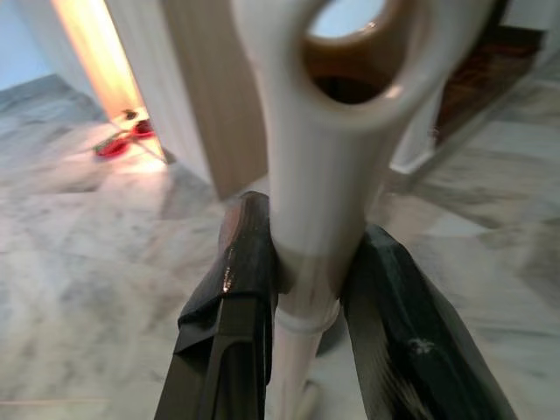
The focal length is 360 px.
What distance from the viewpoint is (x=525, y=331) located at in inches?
33.05

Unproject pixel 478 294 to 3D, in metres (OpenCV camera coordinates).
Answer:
(0.494, 0.217, 0.899)

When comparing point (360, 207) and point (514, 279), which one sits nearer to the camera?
point (360, 207)

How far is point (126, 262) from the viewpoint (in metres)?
1.117

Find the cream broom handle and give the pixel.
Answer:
(325, 176)

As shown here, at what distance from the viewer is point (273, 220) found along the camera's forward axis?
0.076 meters

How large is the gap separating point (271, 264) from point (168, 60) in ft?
3.447

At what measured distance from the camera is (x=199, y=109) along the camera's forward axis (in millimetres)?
1063

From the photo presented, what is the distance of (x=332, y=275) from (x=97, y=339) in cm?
102.3

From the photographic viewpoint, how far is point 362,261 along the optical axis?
0.077m

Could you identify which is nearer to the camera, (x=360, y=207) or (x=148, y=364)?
(x=360, y=207)

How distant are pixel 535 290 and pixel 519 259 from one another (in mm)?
95

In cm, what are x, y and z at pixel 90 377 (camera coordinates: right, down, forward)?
(-45.7, 40.5, 85.6)

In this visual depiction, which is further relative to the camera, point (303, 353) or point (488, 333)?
point (488, 333)

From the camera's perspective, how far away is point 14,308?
3.401 ft

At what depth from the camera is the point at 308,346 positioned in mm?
120

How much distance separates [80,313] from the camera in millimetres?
988

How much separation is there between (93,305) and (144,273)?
0.158m
